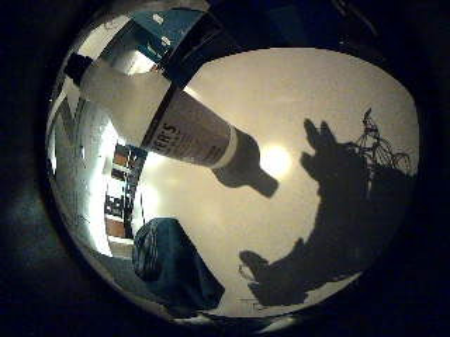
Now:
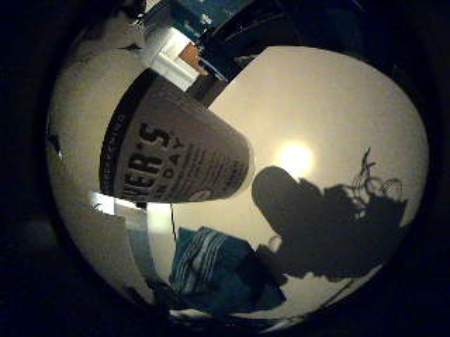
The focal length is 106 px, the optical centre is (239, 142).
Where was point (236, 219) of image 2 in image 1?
[171, 203]
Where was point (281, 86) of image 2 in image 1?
[199, 95]
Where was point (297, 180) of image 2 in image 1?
hidden
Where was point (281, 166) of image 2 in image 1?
hidden
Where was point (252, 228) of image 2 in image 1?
[177, 206]
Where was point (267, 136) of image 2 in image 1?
hidden
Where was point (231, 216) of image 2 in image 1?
[168, 203]
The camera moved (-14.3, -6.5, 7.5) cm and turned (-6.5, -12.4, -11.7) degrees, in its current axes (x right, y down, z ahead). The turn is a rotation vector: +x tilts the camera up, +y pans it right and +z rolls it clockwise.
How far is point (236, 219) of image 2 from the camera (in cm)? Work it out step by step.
Match in image 1: (171, 203)
Lens distortion: too large to triangulate
Depth ≈ 18.9 cm
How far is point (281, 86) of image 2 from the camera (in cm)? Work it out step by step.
Match in image 1: (199, 95)
Lens distortion: too large to triangulate
Depth ≈ 25.6 cm
